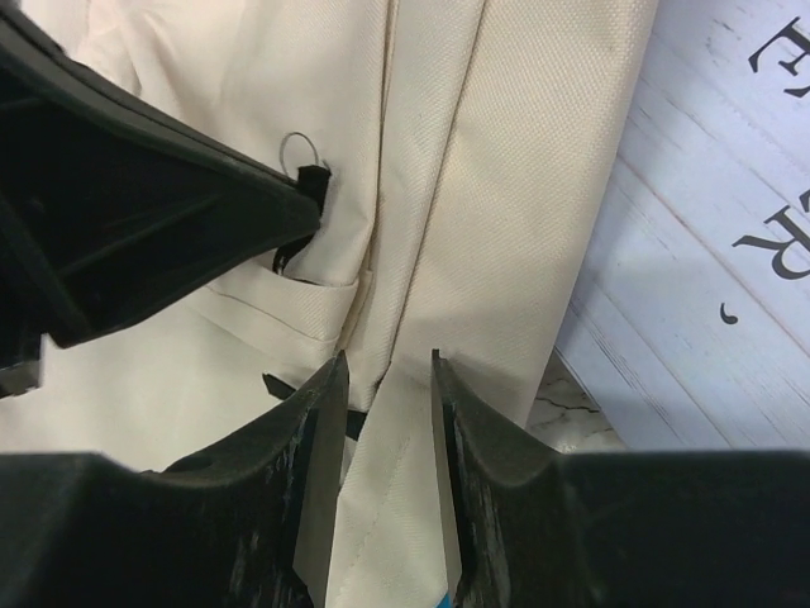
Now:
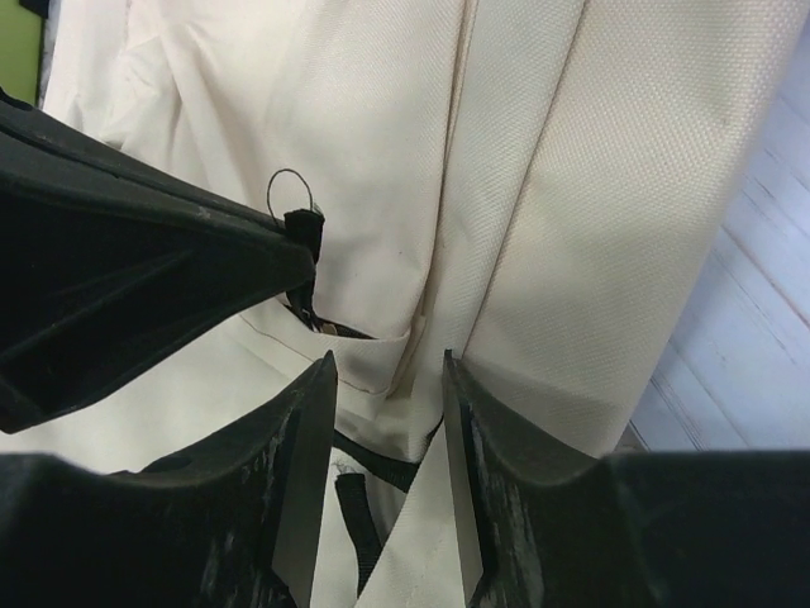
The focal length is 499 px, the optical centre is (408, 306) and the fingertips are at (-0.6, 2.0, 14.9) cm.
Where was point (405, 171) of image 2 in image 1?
[347, 128]
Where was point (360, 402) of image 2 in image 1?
[309, 349]
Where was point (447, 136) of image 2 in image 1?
[383, 91]
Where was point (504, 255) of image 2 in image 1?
[437, 200]
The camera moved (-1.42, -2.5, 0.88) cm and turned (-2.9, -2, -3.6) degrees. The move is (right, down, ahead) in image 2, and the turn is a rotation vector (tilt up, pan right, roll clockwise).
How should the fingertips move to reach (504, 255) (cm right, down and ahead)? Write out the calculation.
Match in image 1: (437, 200)
Lens distortion: small
Corrected for the turn = (437, 200) rotated by (2.9, 2, 3.6) degrees = (462, 176)
Parallax in y = 176 - 255 = -79 px
Pixels from centre = 176 - 306 = -130 px
Depth = (focal length * move down - pixels from centre * move ahead) / parallax = (499 * (-2.5) - (-130) * 0.88) / (-79) = (-1247.5 - (-114.4)) / (-79) = -1133.1 / (-79) = 14.3 cm
Right of the camera = (x - centre x) * depth / focal length = (504 - 408) * 14.3 / 499 = 2.8 cm
Down from the camera = (y - centre y) * depth / focal length = (255 - 306) * 14.3 / 499 = -1.5 cm
From the fingertips = (right, down, depth) - fingertips = (2.8, -1.5, 14.3) - (-0.6, 2.0, 14.9) = (3.4, -3.5, -0.6) cm
Between the fingers? no
